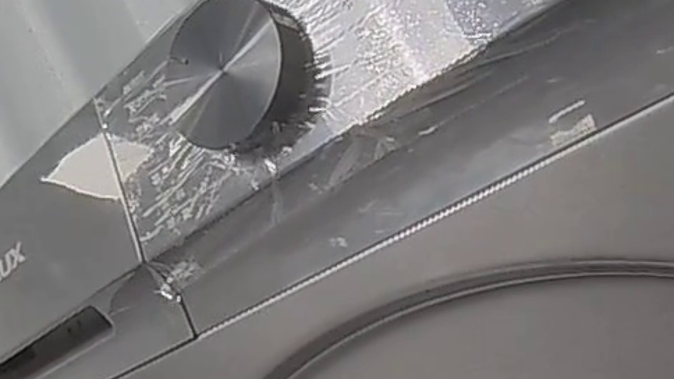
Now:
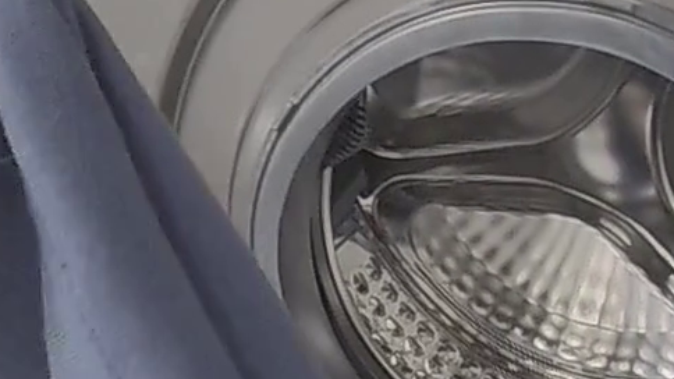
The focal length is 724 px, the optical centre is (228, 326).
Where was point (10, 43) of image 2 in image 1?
moved
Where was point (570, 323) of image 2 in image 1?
out of view
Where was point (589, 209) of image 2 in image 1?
out of view
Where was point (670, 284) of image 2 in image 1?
out of view
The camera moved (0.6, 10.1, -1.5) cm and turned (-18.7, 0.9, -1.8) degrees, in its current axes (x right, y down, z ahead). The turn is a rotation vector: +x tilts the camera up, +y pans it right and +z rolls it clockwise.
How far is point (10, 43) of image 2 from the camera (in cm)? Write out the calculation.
In image 1: it moved, so can't triangulate
Depth ≈ 12.4 cm
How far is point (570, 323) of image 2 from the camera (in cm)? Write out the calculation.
In image 1: out of view, so can't triangulate
Depth ≈ 61.3 cm
